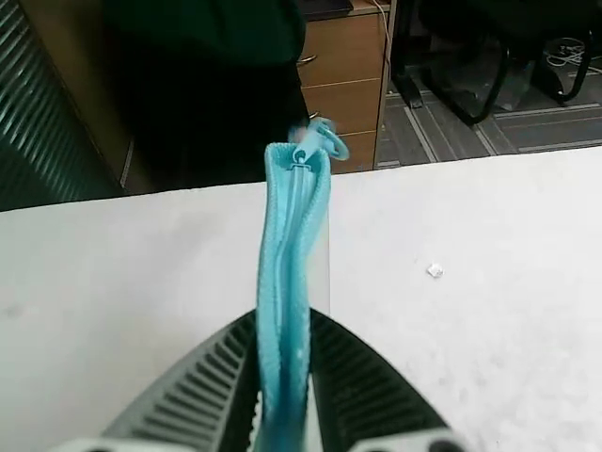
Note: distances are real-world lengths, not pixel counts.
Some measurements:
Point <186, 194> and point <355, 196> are 20.5 centimeters apart.
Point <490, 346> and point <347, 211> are 19.4 centimeters apart.
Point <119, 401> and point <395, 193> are 34.0 centimeters apart.
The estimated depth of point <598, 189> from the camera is 44.1 centimeters.
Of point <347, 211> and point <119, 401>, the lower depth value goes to point <119, 401>.
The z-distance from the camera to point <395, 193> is 47.6 centimeters.
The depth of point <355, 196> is 48.2 centimeters.
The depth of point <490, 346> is 35.5 centimeters.
